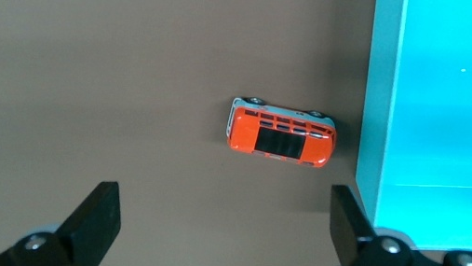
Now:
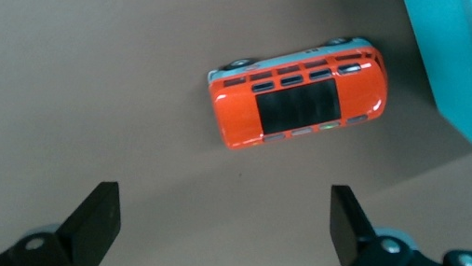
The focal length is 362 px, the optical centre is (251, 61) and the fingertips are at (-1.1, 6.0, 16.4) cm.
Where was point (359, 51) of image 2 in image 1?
[325, 127]
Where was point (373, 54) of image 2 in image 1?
[332, 132]
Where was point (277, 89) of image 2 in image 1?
[274, 128]
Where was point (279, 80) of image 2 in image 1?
[276, 124]
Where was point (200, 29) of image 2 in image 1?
[241, 70]
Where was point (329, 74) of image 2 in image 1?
[304, 132]
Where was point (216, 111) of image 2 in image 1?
[233, 124]
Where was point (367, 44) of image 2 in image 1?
[331, 123]
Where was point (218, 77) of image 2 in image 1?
[241, 104]
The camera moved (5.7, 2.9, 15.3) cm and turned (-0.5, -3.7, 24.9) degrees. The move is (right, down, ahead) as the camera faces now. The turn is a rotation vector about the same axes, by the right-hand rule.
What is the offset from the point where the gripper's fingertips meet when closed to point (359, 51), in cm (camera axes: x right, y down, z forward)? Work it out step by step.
Match in image 1: (325, 127)
Lens distortion: small
With the camera's turn undone = (325, 127) rotated by (0.5, 3.7, -24.9) degrees = (370, 82)
Disparity in y = 82 - 51 = 31 px
Pixels from centre = 82 - 61 = 21 px
Depth = (focal length * move down - pixels from centre * move ahead) / disparity = (362 * 2.9 - 21 * 15.3) / 31 = (1049.8 - 321.3) / 31 = 728.5 / 31 = 23.5 cm
Right of the camera = (x - centre x) * depth / focal length = (359 - 251) * 23.5 / 362 = 7.0 cm
Down from the camera = (y - centre y) * depth / focal length = (51 - 61) * 23.5 / 362 = -0.6 cm
Offset = (right, down, depth) - fingertips = (7.0, -0.6, 23.5) - (-1.1, 6.0, 16.4) = (8.1, -6.6, 7.1) cm
Is that point where the fingertips would close? no
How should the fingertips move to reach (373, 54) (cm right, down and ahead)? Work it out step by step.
Match in image 1: (332, 132)
Lens distortion: small
With the camera's turn undone = (332, 132) rotated by (0.5, 3.7, -24.9) degrees = (378, 84)
Disparity in y = 84 - 54 = 30 px
Pixels from centre = 84 - 61 = 23 px
Depth = (focal length * move down - pixels from centre * move ahead) / disparity = (362 * 2.9 - 23 * 15.3) / 30 = (1049.8 - 351.9) / 30 = 697.9 / 30 = 23.3 cm
Right of the camera = (x - centre x) * depth / focal length = (373 - 251) * 23.3 / 362 = 7.9 cm
Down from the camera = (y - centre y) * depth / focal length = (54 - 61) * 23.3 / 362 = -0.5 cm
Offset = (right, down, depth) - fingertips = (7.9, -0.5, 23.3) - (-1.1, 6.0, 16.4) = (9.0, -6.5, 6.9) cm
Is that point where the fingertips would close? no
